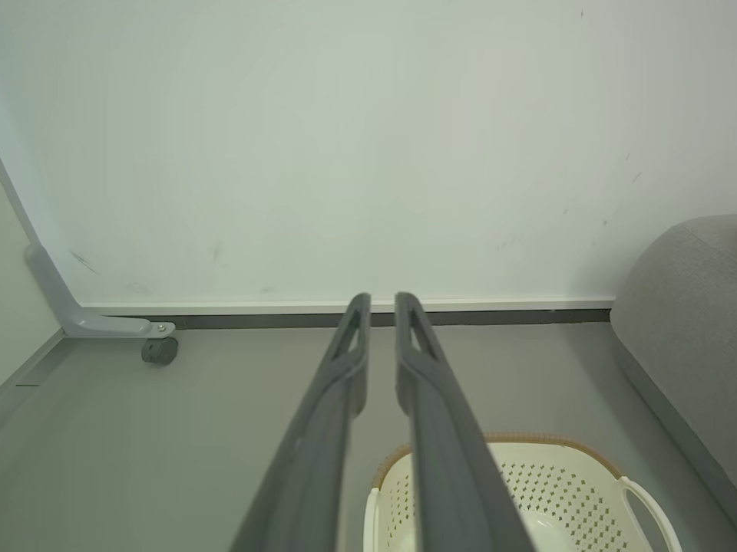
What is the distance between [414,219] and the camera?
69.5cm

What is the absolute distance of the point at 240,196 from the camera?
66.5cm

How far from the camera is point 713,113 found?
60.5 cm

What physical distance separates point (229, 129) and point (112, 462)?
1.825ft

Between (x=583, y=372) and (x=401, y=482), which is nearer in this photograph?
(x=401, y=482)

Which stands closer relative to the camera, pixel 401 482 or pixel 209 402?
pixel 401 482

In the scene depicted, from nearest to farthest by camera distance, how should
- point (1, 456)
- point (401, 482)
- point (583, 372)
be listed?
point (401, 482) < point (1, 456) < point (583, 372)

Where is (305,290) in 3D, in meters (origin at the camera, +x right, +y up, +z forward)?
(-0.128, -0.030, 0.770)

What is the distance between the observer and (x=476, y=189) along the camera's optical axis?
669 millimetres

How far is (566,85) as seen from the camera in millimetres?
584

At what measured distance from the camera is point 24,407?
2.070 feet

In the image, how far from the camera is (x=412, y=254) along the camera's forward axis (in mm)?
734

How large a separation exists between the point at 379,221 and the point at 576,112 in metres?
0.377

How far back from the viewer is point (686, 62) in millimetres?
565

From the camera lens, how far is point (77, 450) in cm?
57.2

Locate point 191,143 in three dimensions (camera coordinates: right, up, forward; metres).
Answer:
(-0.289, 0.218, 0.619)

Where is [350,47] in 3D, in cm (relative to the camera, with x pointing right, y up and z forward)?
(-2.5, 33.8, 55.5)

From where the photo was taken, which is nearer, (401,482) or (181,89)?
(401,482)

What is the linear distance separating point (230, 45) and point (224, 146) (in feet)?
0.485

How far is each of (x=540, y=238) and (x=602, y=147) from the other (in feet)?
0.621

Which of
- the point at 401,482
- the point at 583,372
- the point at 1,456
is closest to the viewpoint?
the point at 401,482

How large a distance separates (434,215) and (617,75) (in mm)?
364

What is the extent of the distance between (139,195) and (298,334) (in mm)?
393
